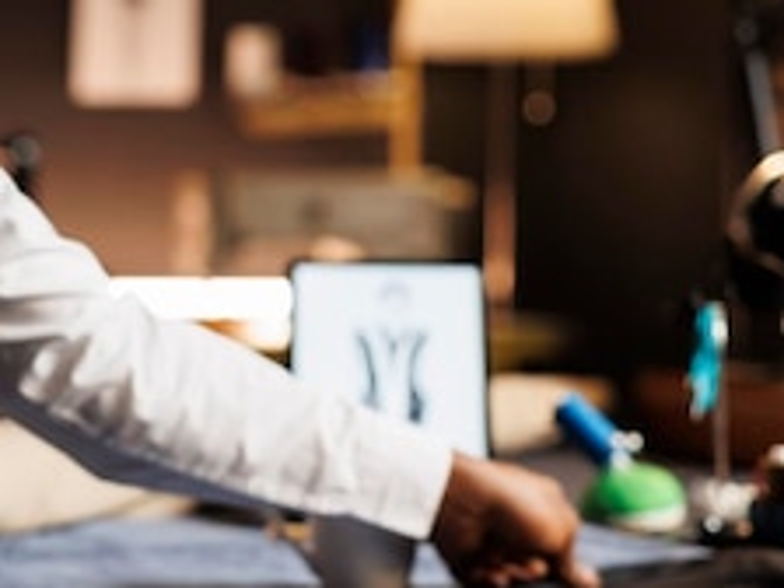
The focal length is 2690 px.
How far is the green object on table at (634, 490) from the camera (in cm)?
212.7
